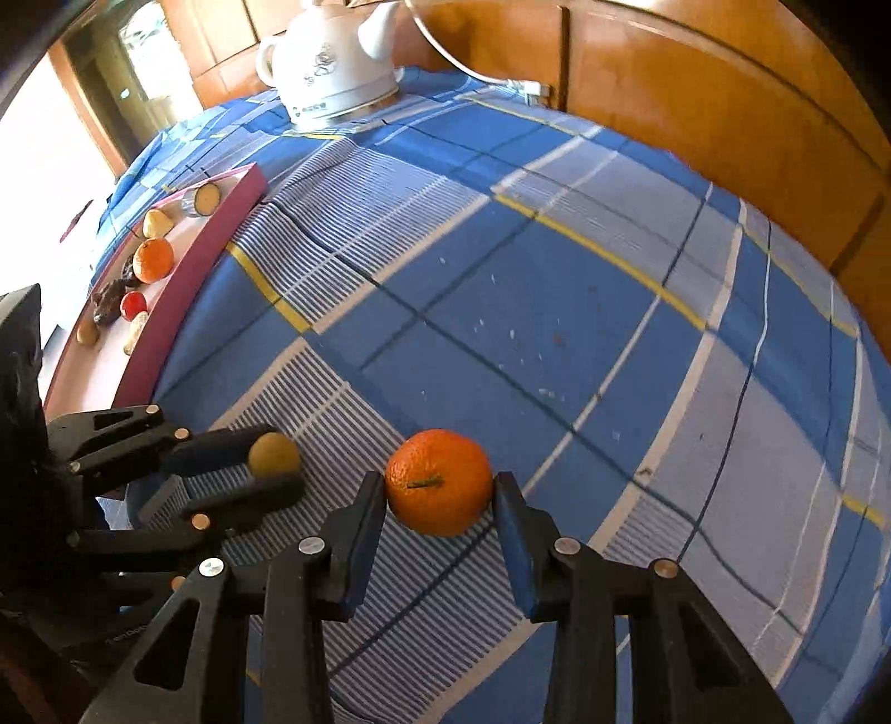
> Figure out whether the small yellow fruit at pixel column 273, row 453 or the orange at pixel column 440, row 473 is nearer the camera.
the orange
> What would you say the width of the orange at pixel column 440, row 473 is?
approximately 3.6 cm
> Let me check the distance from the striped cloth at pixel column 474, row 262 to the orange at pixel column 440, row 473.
approximately 13.1 cm
